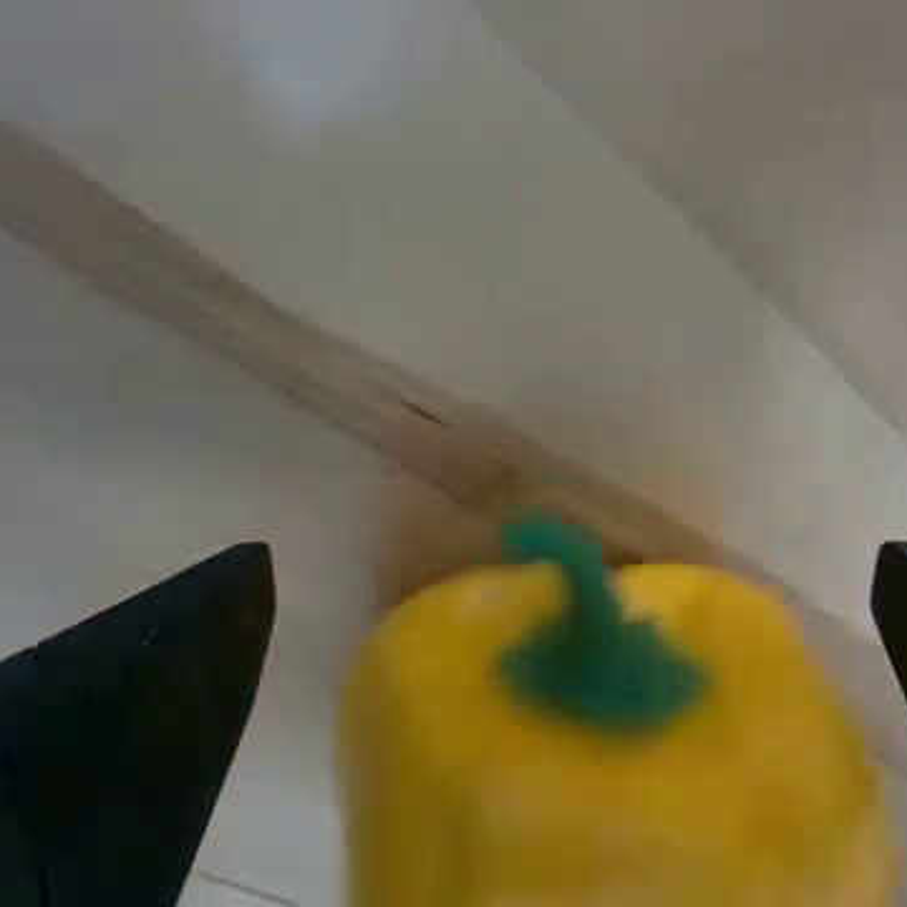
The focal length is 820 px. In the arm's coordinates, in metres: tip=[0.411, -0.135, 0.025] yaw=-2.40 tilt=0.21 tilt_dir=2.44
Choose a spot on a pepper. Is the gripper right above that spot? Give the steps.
Pepper: pixel (616, 719)
Going straight down, the gripper lands at: (580, 463)
Offset right in the picture ≈ 0.005 m
Offset up in the picture ≈ -0.026 m
Picture right, in the arm's axes = (cos(yaw), sin(yaw)) = (cos(-2.40), sin(-2.40)) = (-0.737, -0.675)
Picture up, in the arm's axes = (-sin(yaw), cos(yaw)) = (0.675, -0.737)
Move = offset right * picture right + offset up * picture up = 0.005 * (-0.737, -0.675) + (-0.026) * (0.675, -0.737) = (-0.021, 0.016) m
Goal = tip + move = (0.411, -0.135) + (-0.021, 0.016) = (0.390, -0.119) m
Length of the move = sqrt((-0.021)^2 + 0.016^2) = 0.026 m
Lined up (within 0.02 m)? 0.026 >= 0.02, so no
